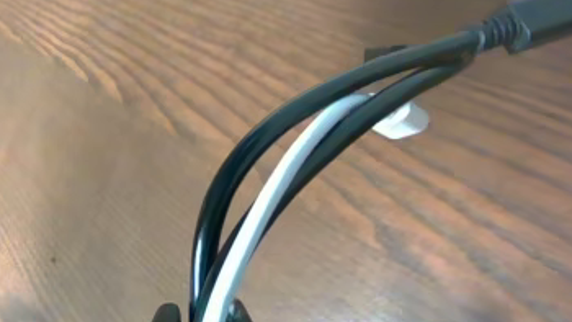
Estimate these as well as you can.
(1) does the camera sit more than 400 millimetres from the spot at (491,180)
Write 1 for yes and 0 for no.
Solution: 0
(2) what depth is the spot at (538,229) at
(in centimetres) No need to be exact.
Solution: I'd say 24 centimetres.
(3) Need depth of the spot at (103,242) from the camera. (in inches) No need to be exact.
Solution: About 15 inches from the camera.
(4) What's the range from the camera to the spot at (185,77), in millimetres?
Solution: 385 millimetres.
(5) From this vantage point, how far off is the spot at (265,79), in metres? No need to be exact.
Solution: It's roughly 0.34 metres from the lens.
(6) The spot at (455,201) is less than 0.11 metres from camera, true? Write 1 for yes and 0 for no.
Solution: 0
